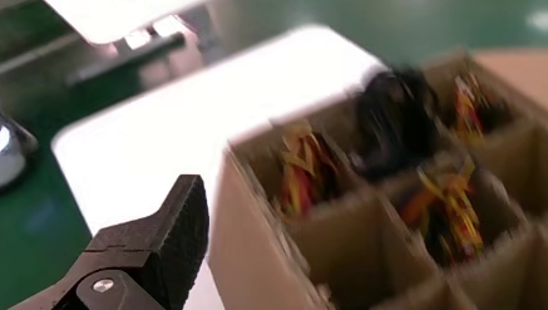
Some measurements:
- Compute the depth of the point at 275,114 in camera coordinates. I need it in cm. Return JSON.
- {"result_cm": 92.3}
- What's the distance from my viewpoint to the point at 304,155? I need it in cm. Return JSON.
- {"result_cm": 42.4}
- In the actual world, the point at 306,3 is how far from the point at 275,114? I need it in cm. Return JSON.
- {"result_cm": 174.9}
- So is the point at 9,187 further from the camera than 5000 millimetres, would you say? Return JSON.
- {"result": false}
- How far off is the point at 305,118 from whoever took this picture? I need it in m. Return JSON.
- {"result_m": 0.490}
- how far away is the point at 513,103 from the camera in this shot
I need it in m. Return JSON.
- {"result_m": 0.467}
